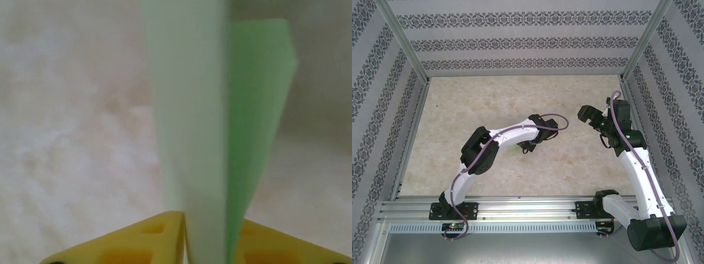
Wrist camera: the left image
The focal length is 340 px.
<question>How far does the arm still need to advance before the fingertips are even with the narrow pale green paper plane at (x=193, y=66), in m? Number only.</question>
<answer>0.054</answer>
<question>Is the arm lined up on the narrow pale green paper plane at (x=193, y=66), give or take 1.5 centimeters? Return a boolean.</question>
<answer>False</answer>
